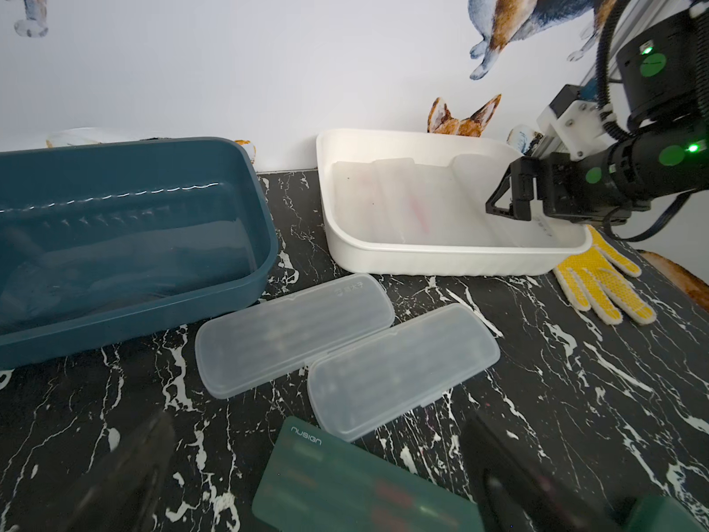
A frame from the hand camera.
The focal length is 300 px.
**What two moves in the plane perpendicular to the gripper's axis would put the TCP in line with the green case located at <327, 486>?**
right by 6 millimeters, down by 165 millimeters

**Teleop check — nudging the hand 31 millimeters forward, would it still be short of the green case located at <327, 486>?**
yes

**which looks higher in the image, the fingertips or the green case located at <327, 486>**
the fingertips

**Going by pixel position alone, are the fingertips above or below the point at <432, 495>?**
above

